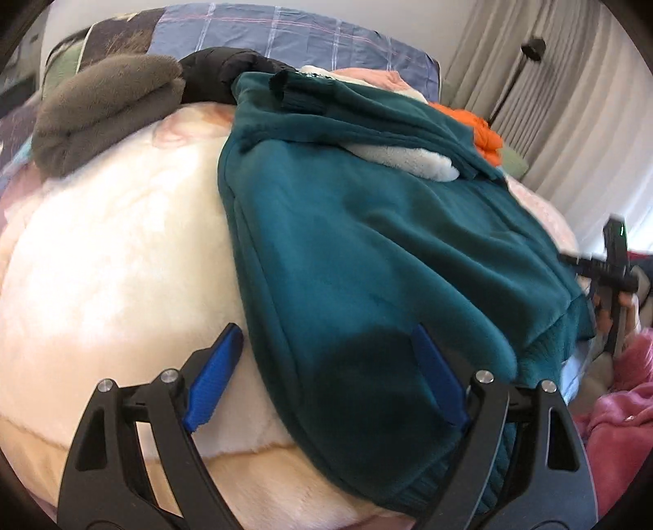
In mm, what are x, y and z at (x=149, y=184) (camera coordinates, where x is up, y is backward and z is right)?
(64, -168, -149)

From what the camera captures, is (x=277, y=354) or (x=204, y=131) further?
(x=204, y=131)

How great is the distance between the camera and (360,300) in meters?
0.129

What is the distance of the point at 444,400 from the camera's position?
0.246 feet

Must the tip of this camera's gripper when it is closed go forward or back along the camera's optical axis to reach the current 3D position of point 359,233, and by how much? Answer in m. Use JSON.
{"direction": "forward", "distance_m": 0.029}

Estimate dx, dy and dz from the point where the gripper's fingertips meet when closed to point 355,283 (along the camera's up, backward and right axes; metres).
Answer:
(0.022, -0.004, 0.017)

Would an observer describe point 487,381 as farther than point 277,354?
No

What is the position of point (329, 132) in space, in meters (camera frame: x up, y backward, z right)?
(0.135, -0.242, 0.004)

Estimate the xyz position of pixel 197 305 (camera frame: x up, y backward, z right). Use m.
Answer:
(-0.024, -0.119, -0.067)

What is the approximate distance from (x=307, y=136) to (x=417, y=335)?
0.709ft

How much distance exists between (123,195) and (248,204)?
0.395ft

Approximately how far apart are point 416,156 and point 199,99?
14.65 inches

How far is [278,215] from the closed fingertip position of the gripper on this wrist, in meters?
0.071

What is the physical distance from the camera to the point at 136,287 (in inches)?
4.48

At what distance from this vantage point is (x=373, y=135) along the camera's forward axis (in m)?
0.257

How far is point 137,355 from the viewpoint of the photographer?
9.1 cm

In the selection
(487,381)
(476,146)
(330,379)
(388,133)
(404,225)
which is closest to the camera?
(487,381)

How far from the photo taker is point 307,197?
0.178 m

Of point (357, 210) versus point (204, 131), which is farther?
point (204, 131)

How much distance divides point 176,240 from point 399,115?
10.82 inches

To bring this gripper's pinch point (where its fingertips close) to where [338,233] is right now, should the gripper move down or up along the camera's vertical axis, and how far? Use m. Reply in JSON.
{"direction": "up", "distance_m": 0.051}

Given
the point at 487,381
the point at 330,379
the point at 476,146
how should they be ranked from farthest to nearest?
the point at 476,146, the point at 330,379, the point at 487,381

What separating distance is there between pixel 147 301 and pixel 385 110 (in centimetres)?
29.7

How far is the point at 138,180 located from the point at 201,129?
121 mm

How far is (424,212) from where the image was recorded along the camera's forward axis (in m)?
0.210

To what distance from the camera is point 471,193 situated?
0.312 metres

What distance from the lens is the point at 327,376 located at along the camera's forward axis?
0.103 m
